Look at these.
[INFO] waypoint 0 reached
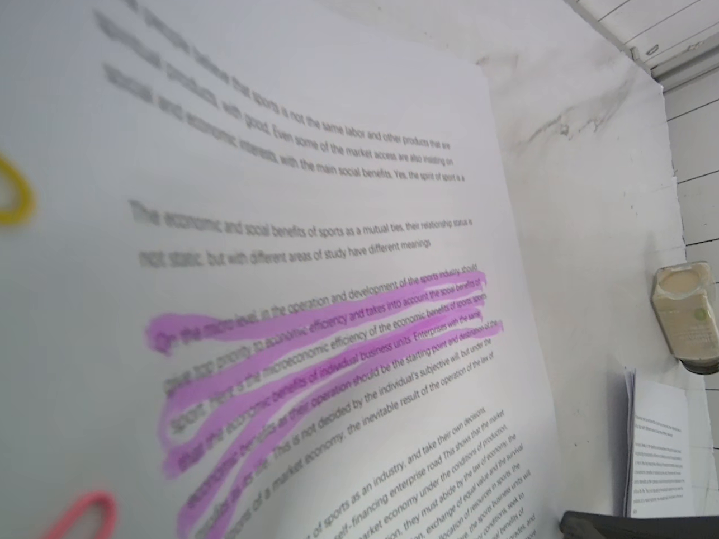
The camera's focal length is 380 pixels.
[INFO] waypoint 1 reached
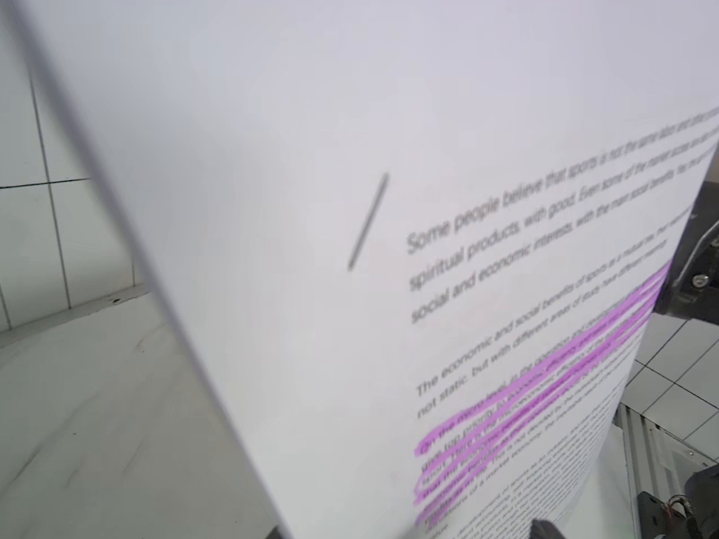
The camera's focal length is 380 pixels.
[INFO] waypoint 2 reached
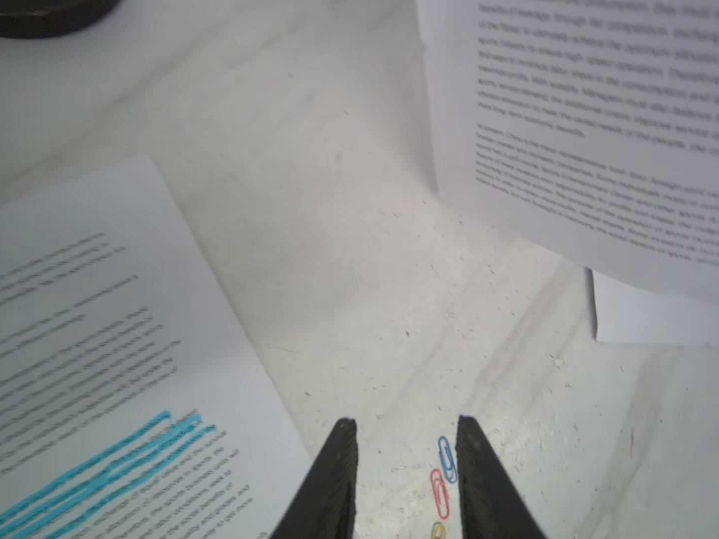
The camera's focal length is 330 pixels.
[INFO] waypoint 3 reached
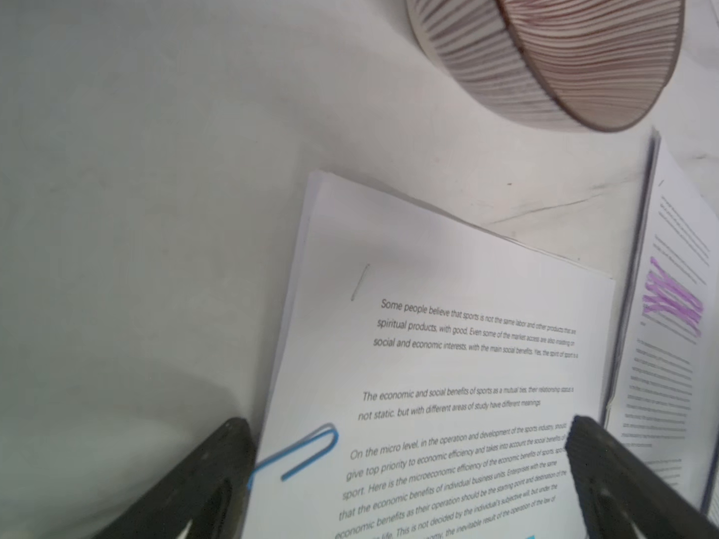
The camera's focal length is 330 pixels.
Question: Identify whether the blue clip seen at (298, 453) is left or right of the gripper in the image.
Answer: left

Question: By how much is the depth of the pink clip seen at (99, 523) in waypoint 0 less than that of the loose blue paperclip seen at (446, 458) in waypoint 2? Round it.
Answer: 16 cm

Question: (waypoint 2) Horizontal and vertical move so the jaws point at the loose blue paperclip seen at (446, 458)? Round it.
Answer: right: 3 cm, down: 14 cm

